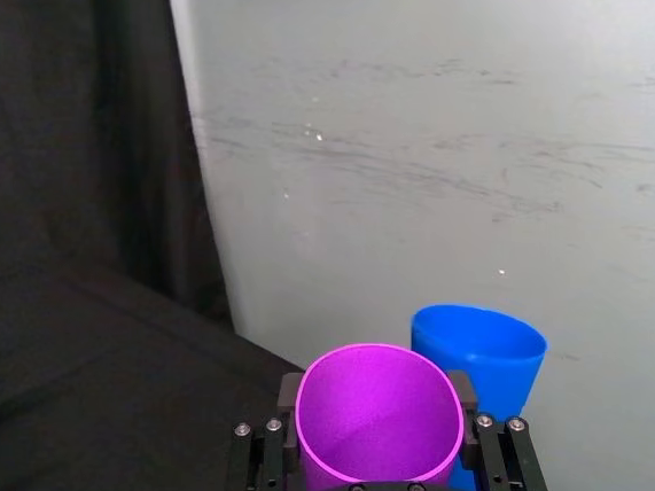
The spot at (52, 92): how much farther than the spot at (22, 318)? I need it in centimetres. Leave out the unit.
10.6
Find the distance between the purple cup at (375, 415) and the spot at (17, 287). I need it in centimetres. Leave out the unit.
66.7
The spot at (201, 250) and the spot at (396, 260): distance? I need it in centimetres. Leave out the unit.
42.4
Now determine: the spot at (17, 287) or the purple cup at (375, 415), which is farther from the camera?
spot at (17, 287)
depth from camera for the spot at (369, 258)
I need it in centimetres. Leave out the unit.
73.2
